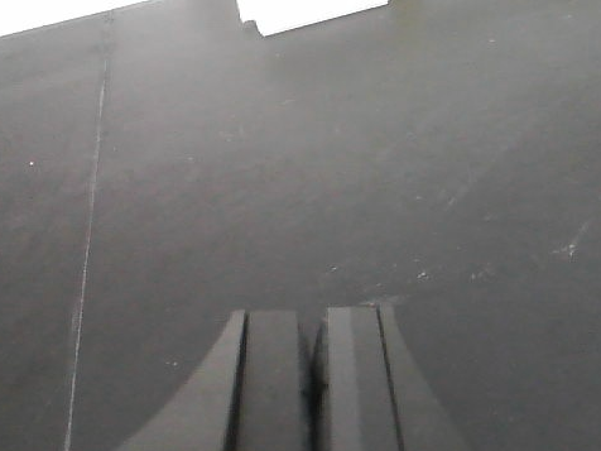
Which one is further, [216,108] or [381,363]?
[216,108]

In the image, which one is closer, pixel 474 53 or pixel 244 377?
pixel 244 377

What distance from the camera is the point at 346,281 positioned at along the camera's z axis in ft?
1.041

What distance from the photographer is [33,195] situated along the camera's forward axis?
441 mm

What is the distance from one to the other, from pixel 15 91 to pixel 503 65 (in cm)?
44.4

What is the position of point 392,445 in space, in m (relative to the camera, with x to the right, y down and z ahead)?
(0.012, 0.028, 0.080)

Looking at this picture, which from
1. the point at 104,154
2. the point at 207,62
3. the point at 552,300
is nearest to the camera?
the point at 552,300

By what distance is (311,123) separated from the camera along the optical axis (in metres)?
0.446

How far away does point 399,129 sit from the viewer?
417 millimetres

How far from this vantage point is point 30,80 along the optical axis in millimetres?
609

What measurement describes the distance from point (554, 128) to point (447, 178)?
0.263ft

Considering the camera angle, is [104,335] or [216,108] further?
[216,108]

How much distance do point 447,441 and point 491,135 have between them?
0.337 m

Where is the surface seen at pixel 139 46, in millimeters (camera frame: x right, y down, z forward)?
(-163, -182, 629)

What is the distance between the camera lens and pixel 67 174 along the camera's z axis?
1.494 ft

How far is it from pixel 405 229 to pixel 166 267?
0.135 m

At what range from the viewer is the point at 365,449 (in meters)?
0.080

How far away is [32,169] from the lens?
1.542 ft

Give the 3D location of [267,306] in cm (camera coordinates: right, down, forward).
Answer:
(-1.7, 4.0, 31.5)

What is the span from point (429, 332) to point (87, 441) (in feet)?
0.510

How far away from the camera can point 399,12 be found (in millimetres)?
569

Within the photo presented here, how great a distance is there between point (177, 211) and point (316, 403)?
31.1cm

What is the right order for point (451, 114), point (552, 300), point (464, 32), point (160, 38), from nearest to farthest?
point (552, 300), point (451, 114), point (464, 32), point (160, 38)
